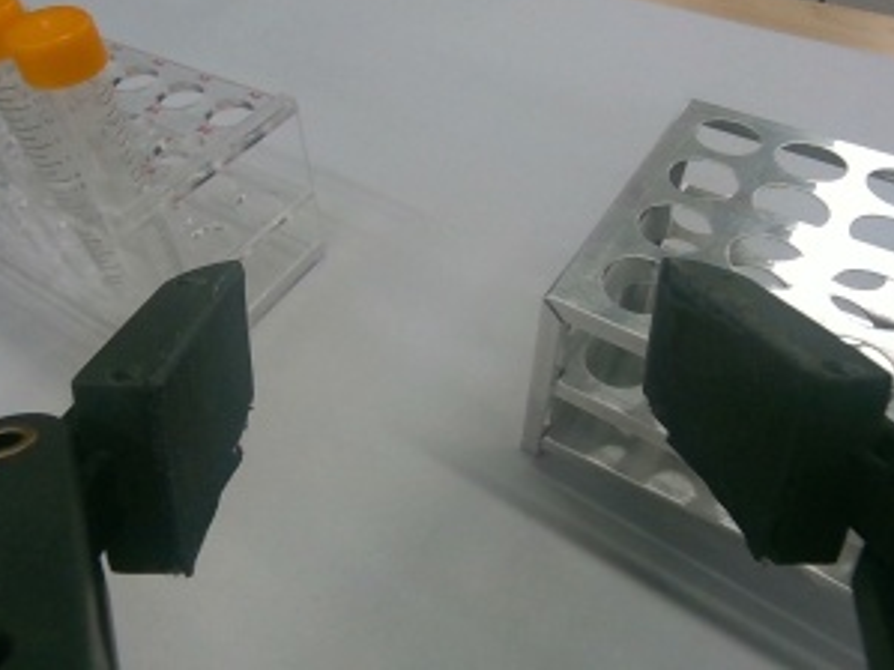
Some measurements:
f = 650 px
Measured across, the orange cap at (58, 49) comes to 2.0 cm.
